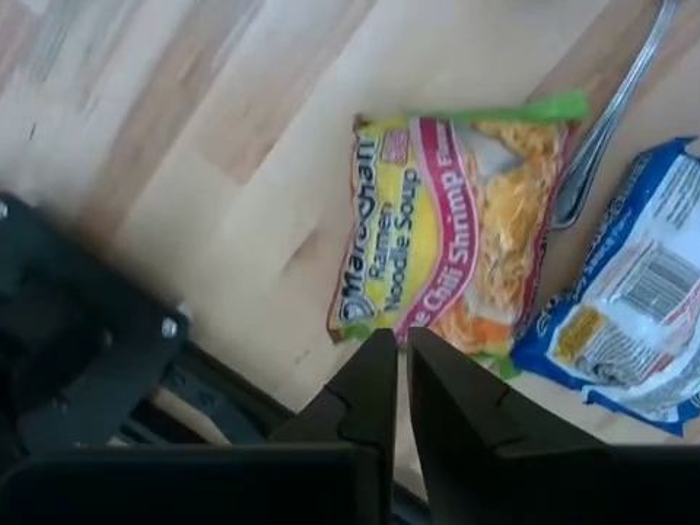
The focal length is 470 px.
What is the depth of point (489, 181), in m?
0.214
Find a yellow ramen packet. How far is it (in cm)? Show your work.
Position in the image: (455, 177)
Endpoints: (353, 202), (545, 229)
Size in pixels = sqrt((545 - 353)**2 + (229 - 202)**2) = 194 px
True size ~ 9.5 cm
Distance = focal length * true size / size in pixels = 470 * 9.5 / 194 = 23.0 cm
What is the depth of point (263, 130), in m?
0.251
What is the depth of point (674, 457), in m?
0.035
